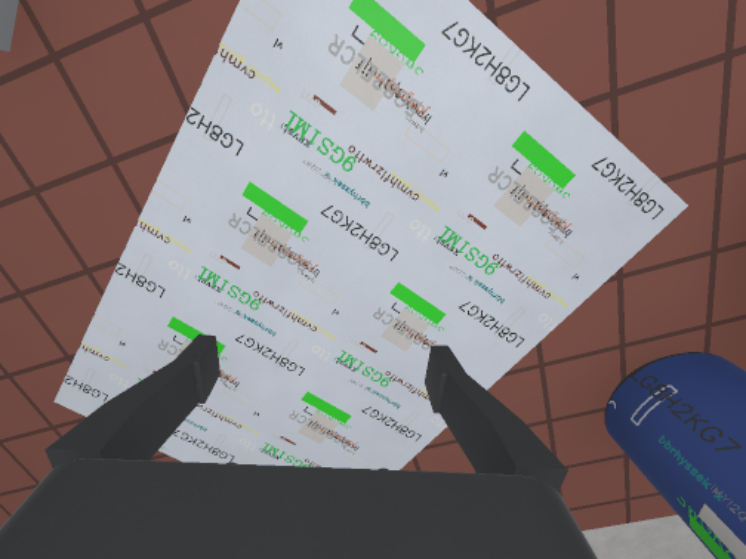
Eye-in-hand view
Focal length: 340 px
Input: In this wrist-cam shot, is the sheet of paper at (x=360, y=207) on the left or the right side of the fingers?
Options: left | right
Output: right
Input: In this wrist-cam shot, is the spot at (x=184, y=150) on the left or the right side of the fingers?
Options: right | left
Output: left
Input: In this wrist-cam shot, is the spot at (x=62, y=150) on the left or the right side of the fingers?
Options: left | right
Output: left
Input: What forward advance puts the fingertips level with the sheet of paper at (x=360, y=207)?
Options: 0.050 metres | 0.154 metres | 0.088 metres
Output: 0.050 metres
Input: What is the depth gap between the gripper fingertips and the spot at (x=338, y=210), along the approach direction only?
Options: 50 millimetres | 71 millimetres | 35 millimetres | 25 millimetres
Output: 50 millimetres
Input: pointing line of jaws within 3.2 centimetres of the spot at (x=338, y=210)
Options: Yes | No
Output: No
